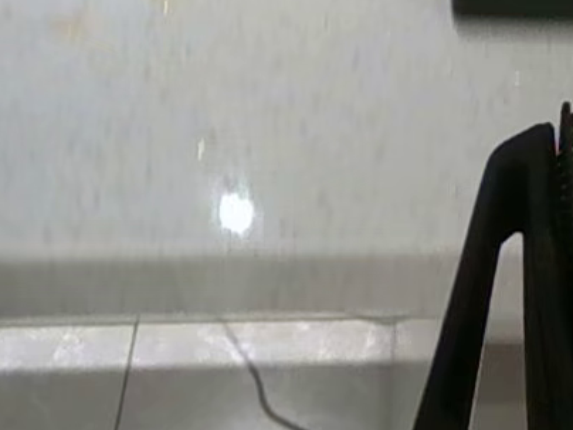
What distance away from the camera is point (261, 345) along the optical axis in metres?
1.335

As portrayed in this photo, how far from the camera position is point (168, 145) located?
14.84 inches

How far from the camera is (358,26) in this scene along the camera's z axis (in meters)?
0.424

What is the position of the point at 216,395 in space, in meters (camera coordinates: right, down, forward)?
(-0.087, 0.243, 1.287)

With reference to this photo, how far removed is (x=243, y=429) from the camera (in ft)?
4.112

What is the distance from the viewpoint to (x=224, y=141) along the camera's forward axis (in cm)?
37.7

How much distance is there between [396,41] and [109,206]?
0.485 feet

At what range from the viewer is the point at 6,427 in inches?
50.96

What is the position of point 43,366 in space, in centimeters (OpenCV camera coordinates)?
(-31.9, 20.6, 134.5)

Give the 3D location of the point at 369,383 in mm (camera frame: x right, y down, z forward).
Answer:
(118, 233, 1271)

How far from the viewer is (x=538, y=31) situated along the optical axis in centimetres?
41.4

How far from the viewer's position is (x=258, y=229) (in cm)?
34.4

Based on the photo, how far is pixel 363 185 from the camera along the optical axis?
35.5 cm

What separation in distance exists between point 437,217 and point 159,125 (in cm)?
12.1
